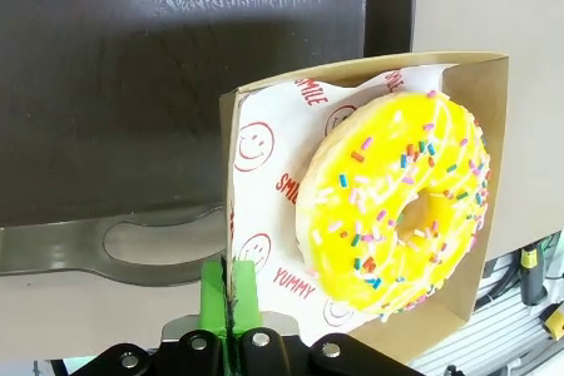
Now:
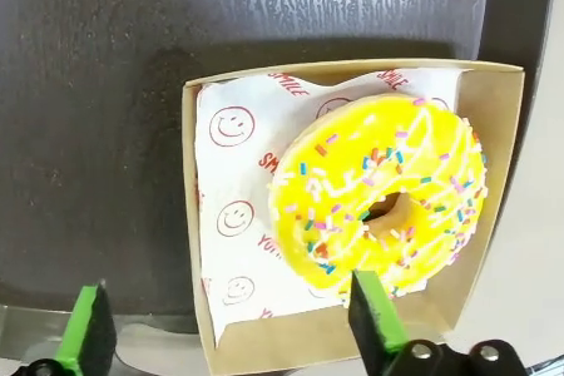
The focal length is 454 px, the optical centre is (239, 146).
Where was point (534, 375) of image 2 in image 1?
[492, 305]
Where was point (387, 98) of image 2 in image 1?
moved
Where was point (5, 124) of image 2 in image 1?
[6, 48]
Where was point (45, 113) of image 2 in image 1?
[40, 34]
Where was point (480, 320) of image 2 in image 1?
hidden
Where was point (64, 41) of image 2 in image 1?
out of view
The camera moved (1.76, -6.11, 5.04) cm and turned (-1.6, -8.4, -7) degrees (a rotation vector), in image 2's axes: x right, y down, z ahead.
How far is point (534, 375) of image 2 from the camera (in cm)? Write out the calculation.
In image 1: (492, 305)
Lens distortion: too large to triangulate
Estimated depth ≈ 57.8 cm
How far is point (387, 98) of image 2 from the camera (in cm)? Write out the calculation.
In image 1: it moved, so can't triangulate
Estimated depth ≈ 16.1 cm
